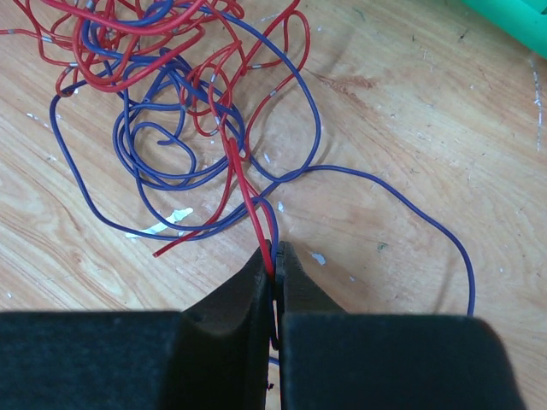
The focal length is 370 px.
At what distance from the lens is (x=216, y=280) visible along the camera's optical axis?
16.0 centimetres

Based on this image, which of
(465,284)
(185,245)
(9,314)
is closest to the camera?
(9,314)

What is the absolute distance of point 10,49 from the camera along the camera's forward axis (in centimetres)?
17.8

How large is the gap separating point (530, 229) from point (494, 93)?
5.3 cm

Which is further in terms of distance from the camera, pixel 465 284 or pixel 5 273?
pixel 5 273

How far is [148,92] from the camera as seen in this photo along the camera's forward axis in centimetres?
16.3

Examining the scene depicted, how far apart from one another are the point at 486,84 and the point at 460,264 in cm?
7.0

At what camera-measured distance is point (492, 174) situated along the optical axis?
0.444 ft

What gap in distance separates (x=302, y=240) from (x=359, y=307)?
1.39 inches

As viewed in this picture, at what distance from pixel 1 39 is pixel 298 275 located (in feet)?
0.60

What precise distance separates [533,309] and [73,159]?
0.671 ft

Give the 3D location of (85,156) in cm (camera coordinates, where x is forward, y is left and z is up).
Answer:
(17.2, 8.6, 2.2)

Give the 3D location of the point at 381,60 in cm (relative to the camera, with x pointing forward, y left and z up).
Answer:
(14.3, -4.3, 5.8)

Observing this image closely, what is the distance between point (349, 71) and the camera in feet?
0.48

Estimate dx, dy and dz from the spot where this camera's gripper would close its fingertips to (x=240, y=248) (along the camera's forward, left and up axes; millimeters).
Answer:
(8, 16, 0)

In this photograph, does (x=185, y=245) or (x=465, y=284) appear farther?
(x=185, y=245)

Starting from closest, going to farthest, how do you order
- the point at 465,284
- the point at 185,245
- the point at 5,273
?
1. the point at 465,284
2. the point at 185,245
3. the point at 5,273

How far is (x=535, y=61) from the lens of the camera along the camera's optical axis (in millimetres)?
131

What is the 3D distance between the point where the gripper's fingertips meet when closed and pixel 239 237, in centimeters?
1.9

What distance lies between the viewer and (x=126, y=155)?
0.542 feet

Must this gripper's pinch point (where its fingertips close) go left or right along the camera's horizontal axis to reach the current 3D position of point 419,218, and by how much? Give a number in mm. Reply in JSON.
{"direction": "right", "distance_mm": 56}

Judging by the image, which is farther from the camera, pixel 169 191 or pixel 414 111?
pixel 169 191

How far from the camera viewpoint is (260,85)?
0.15m

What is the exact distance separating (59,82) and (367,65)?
13.9 cm

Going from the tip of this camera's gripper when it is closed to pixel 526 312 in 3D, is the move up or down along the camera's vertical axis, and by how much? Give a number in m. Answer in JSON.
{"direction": "down", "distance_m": 0.022}

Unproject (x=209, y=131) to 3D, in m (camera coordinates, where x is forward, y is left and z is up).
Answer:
(0.159, 0.027, 0.031)

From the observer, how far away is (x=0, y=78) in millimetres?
180
